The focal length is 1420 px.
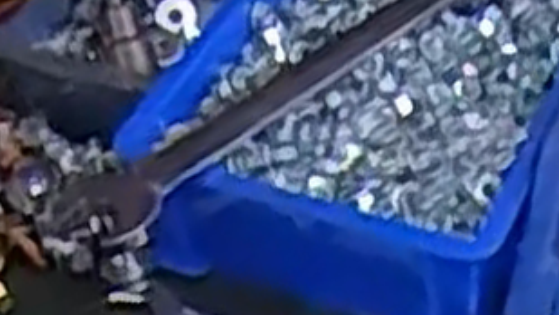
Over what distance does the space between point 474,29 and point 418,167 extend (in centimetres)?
8.1

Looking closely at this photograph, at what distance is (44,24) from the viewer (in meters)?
0.609

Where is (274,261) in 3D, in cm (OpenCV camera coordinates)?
(-0.2, 4.0, 55.1)

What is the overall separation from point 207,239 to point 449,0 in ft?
0.439

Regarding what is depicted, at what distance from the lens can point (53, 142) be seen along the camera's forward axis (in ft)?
1.885

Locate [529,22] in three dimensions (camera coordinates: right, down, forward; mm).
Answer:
(99, -53, 559)

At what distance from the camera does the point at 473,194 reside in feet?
1.614

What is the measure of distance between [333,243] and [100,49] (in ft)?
0.424

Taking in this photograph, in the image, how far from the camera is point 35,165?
576 millimetres

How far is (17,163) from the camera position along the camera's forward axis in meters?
0.581

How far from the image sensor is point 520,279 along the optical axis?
475 mm

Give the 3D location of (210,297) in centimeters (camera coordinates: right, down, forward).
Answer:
(-2.5, 5.2, 52.4)

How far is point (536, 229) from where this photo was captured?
1.544 feet

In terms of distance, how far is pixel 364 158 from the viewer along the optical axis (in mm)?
513

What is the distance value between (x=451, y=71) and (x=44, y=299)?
17.7cm

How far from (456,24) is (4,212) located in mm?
191

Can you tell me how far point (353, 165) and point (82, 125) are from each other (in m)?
0.124

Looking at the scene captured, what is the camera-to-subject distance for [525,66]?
545 mm
